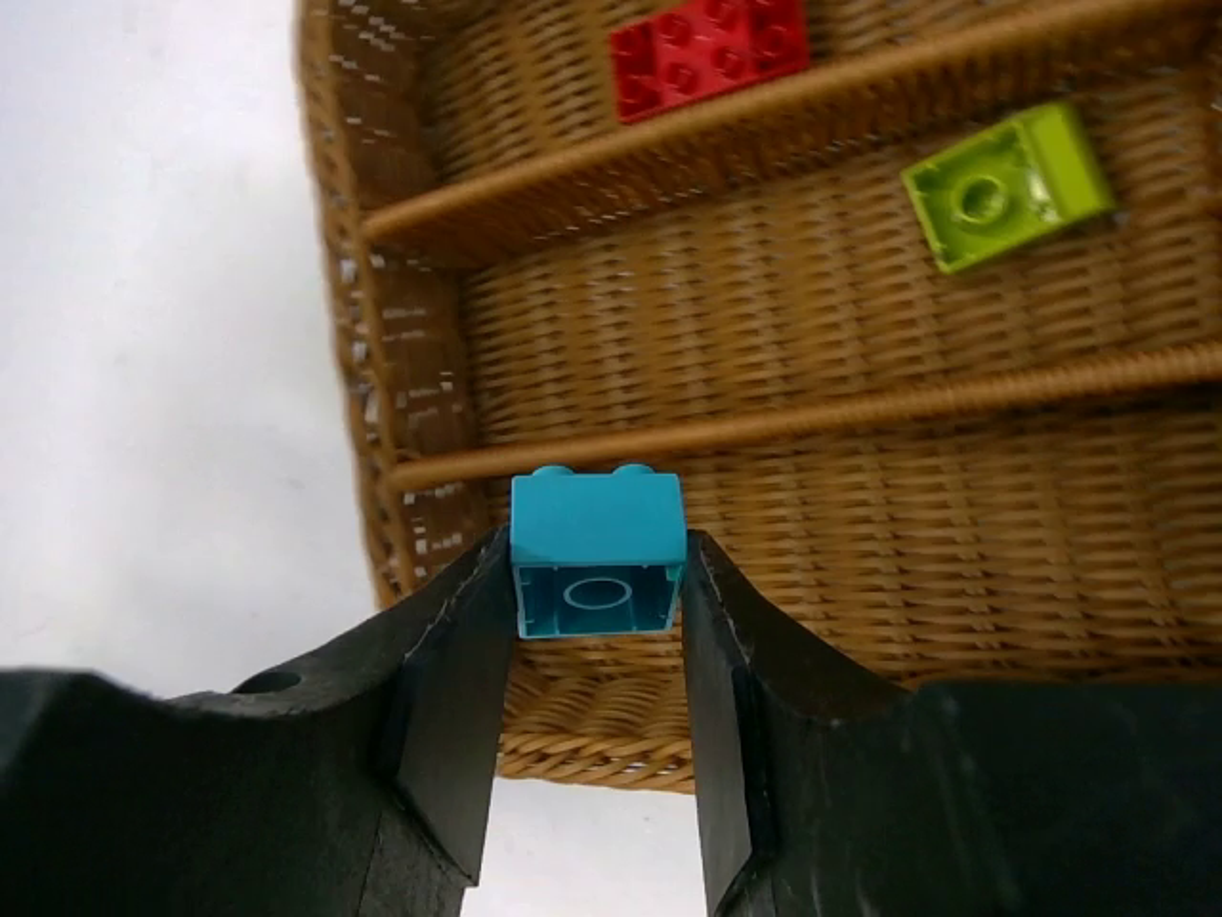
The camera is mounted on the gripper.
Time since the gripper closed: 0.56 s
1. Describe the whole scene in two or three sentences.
A black two-fingered gripper holds a blue toy brick above a brown wicker basket split into compartments. A green brick lies in the middle compartment and a red brick in the one at the top. The basket rests on a white surface.
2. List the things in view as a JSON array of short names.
["blue toy brick", "green toy brick", "red toy brick", "wicker basket", "black gripper fingers", "white surface"]
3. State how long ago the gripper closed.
0.56 s ago
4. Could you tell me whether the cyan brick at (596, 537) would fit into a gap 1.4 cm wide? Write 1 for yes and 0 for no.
0
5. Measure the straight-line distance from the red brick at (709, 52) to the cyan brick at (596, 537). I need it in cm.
17.7
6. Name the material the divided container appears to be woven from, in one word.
Wicker
